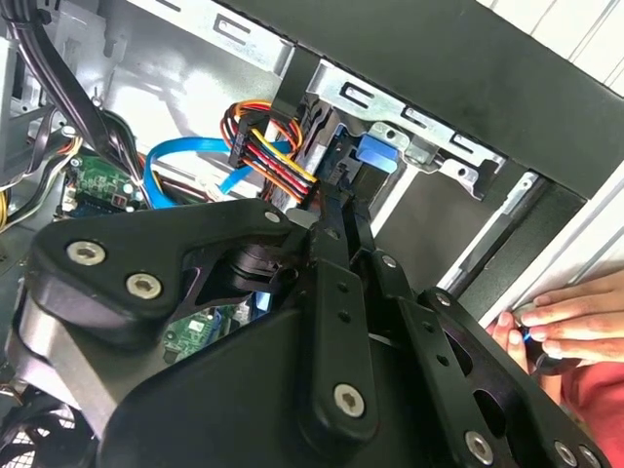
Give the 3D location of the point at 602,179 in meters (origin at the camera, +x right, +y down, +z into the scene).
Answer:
(0.115, -0.021, 0.150)

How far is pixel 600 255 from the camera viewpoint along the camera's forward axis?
1.269ft

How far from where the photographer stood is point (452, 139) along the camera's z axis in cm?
14.6

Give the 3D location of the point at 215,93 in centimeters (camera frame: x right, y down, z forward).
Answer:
(-7.2, -10.7, 29.5)

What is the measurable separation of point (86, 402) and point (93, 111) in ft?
0.530

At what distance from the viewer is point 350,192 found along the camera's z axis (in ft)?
0.524

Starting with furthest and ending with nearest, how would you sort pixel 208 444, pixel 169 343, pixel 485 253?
pixel 169 343 → pixel 485 253 → pixel 208 444

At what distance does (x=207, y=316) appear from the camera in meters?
0.382

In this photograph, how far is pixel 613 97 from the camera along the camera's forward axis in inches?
5.35

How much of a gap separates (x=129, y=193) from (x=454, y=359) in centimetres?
29.5

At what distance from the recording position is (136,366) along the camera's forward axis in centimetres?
6.7

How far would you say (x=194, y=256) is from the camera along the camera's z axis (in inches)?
3.41

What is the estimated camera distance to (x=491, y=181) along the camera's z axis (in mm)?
156

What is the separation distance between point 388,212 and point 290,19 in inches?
3.55

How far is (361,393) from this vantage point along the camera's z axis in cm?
6.6

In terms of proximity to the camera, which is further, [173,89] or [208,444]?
[173,89]

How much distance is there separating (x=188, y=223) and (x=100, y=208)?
0.869 feet

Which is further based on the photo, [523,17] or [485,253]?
[523,17]

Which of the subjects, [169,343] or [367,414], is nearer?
[367,414]

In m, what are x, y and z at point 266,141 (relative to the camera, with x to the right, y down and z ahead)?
(-0.018, -0.038, 0.162)

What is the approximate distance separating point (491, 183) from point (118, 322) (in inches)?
5.68

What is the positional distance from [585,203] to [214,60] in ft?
0.822

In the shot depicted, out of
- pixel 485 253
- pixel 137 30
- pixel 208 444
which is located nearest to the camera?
pixel 208 444
